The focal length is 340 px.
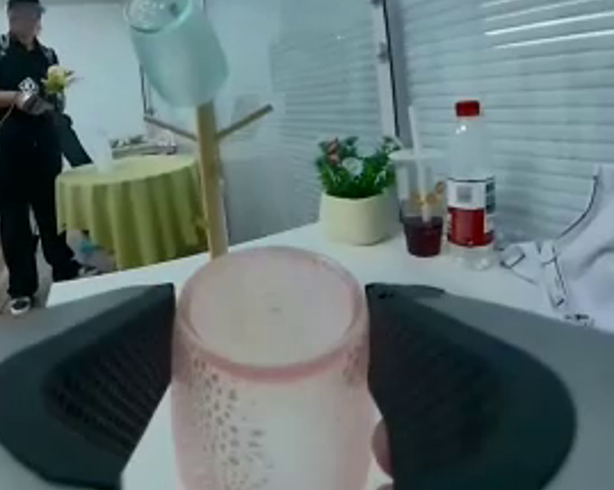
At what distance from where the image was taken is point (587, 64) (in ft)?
1.087

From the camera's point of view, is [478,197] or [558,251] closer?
[558,251]

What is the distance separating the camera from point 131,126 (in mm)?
3801

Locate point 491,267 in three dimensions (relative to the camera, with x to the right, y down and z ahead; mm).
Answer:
(256, 43, 478)

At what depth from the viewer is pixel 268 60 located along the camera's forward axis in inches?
36.92

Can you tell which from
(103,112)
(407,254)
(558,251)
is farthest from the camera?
(103,112)

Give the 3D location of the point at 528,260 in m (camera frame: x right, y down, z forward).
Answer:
(0.274, 0.035, 0.414)

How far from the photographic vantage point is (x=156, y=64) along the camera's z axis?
0.733ft

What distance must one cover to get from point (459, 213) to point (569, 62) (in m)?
0.247

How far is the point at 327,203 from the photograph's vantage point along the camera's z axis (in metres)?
0.621

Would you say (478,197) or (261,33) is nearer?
(478,197)

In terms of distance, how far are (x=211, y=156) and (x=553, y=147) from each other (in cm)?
44.9

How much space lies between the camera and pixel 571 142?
0.393 m

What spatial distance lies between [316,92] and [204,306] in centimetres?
79.9

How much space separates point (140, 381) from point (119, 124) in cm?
453.7

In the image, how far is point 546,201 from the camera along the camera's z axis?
1.499 feet

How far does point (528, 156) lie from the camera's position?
17.83 inches

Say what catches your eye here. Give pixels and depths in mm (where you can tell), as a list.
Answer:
- pink cup (270, 429)
- mug tree (211, 172): 349 mm
